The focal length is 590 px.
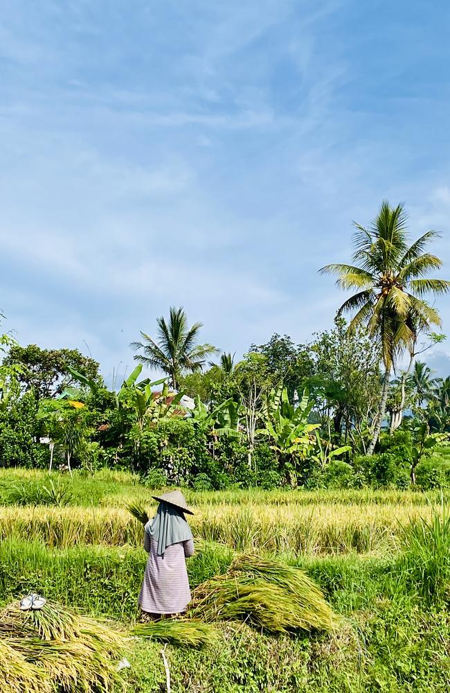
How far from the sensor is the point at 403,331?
18.6 meters

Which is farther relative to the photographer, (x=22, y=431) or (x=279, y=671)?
(x=22, y=431)

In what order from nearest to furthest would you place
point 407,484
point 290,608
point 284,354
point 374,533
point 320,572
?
point 290,608
point 320,572
point 374,533
point 407,484
point 284,354

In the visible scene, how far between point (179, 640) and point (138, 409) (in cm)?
1017

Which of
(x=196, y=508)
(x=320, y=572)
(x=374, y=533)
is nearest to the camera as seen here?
(x=320, y=572)

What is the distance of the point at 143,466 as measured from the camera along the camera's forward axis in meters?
14.0

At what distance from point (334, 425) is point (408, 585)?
15863 millimetres

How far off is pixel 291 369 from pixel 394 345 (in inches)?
207

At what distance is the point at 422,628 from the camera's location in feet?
16.3

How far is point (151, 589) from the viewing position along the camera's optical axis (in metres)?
4.92

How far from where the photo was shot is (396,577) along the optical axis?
5.22 meters

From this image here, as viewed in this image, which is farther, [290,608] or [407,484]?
[407,484]

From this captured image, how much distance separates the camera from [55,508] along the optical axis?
8305 millimetres

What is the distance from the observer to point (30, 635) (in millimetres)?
3754

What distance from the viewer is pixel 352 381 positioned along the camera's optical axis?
20.2 meters

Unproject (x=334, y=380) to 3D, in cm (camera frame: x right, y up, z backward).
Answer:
(378, -118, -2048)

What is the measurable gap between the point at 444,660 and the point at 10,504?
276 inches

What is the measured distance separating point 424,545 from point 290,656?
1.76 metres

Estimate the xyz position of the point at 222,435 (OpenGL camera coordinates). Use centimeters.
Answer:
(-6, -215, -1438)

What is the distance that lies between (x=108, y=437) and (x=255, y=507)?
23.7 feet

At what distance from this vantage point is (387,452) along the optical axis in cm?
1472

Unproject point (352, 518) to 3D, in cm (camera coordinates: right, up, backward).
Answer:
(155, -208, -723)
